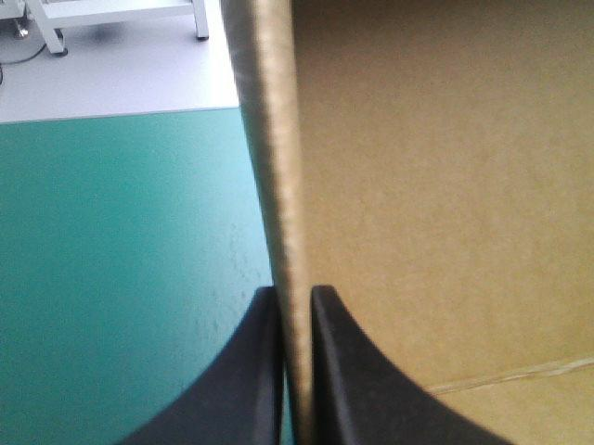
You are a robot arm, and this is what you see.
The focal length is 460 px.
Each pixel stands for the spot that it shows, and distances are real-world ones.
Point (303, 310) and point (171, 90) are 1806 mm apart.
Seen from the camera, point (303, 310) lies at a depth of 92 mm.
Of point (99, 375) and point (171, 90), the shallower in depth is point (99, 375).
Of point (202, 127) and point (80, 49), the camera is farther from point (80, 49).
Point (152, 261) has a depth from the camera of 454 mm.
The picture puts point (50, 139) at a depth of 539 mm.
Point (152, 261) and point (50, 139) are 213 mm apart.
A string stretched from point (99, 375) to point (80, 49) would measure 1839 mm.
